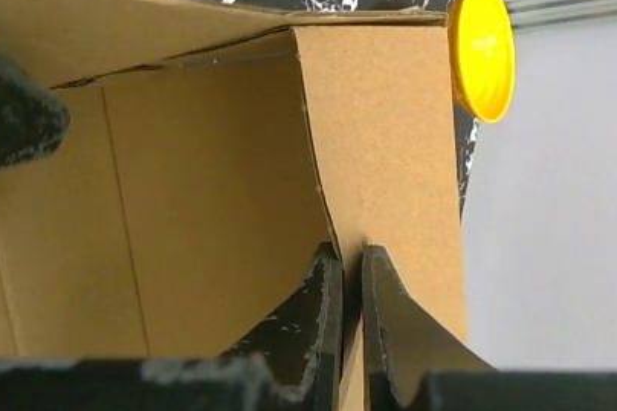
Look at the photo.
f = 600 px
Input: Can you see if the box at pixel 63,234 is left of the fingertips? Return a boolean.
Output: true
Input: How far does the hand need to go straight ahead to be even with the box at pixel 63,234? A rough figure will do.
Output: 73 mm
